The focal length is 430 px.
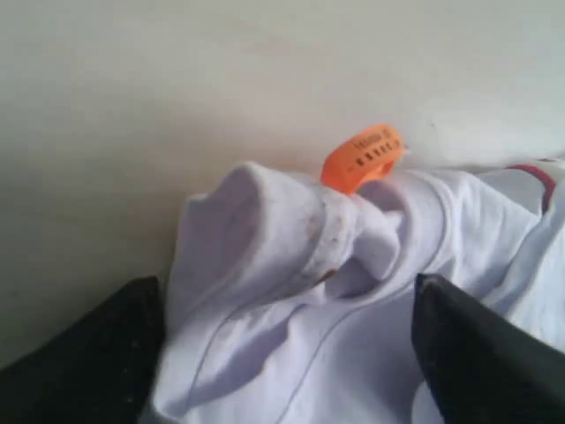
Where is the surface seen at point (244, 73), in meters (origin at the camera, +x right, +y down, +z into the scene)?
(-0.013, -0.043, 0.159)

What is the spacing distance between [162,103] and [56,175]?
3.9cm

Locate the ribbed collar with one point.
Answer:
[291,230]

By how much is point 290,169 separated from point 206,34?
57 millimetres

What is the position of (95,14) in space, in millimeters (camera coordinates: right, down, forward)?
(-54, -51, 127)

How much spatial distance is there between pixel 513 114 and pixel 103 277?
283 mm

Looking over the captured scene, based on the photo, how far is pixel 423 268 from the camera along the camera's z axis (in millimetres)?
147

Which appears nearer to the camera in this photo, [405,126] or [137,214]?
[137,214]

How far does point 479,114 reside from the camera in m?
0.269

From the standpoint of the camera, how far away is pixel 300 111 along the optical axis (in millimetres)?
175

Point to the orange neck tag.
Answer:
(363,158)

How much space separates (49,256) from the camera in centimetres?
11.5

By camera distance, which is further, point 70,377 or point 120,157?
point 120,157

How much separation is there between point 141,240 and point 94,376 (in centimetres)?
5.3

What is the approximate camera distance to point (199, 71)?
0.147m

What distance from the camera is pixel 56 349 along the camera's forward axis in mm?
82

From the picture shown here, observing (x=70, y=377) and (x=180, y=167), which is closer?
(x=70, y=377)

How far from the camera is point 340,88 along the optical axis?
0.628 ft

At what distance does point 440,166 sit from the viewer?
0.779ft
